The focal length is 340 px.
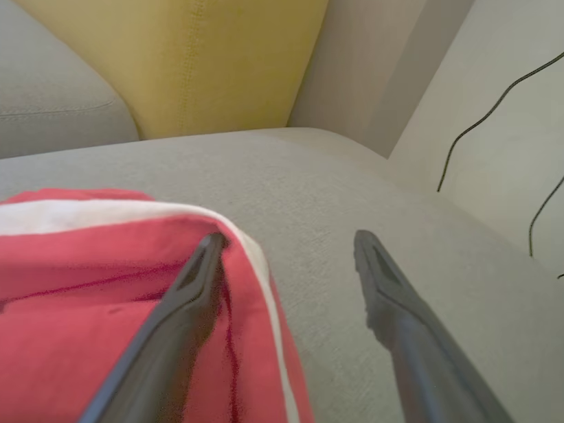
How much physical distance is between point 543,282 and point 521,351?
0.164 m

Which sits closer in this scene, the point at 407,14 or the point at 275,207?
the point at 275,207

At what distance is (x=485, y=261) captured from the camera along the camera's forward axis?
0.396 meters

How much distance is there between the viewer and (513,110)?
0.646m

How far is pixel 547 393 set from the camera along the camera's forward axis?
26.2 centimetres

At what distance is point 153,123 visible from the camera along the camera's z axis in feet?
1.801

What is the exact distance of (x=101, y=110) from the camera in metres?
0.517

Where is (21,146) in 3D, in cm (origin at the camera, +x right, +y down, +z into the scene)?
(-32.8, -8.2, 41.9)

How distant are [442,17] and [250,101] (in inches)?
15.09

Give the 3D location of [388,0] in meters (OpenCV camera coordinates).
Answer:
(0.180, -0.358, 0.560)

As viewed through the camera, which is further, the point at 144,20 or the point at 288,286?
the point at 144,20

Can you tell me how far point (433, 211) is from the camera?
0.459m

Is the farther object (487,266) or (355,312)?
(487,266)

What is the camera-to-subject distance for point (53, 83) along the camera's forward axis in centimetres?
48.1

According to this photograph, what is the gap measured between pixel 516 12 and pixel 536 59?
9.7cm

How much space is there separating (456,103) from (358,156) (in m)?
0.332

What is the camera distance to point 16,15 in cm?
65.8

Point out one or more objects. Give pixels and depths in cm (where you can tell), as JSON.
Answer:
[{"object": "garment", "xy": [20, 294]}, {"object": "yellow backrest", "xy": [156, 34], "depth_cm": 47.5}]
